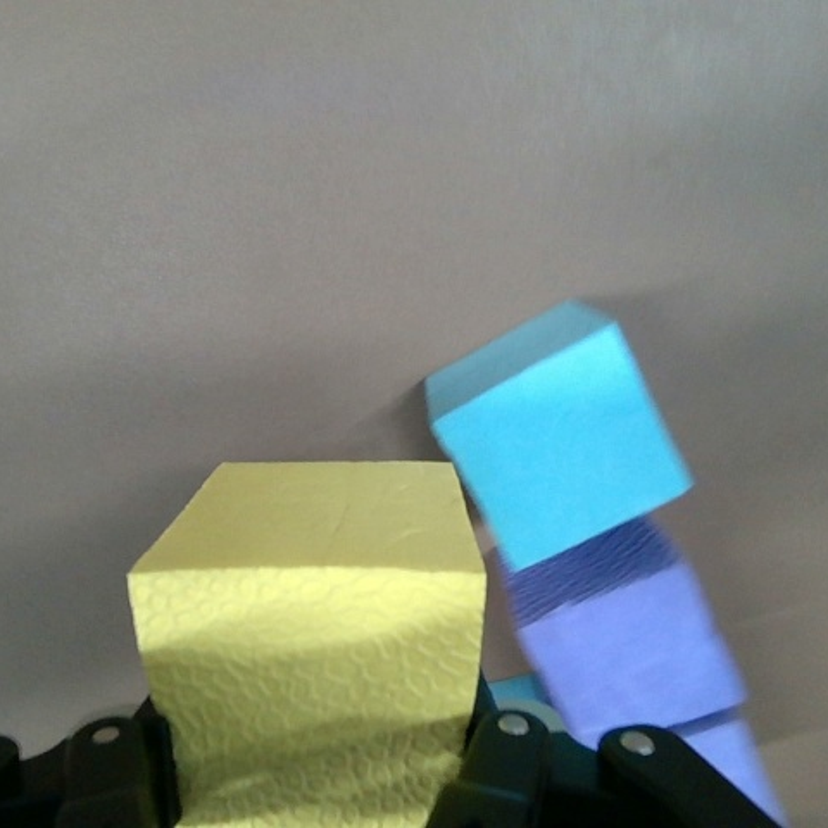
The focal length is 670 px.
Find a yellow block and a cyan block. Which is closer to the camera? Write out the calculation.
Yellow block: at (309, 599), depth ≈ 11.0 cm
Cyan block: at (551, 430), depth ≈ 20.0 cm
Comparison: 11.0 < 20.0
Closer: yellow block
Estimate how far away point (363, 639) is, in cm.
11.2
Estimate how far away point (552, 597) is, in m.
0.227
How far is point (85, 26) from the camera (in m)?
0.234
